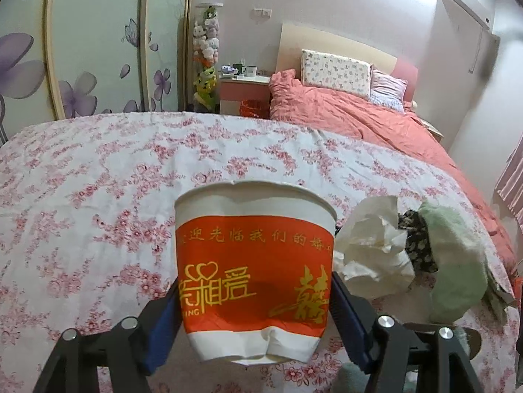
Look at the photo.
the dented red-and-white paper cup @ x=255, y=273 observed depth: 9.6 cm
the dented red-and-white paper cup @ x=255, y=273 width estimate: 7.2 cm
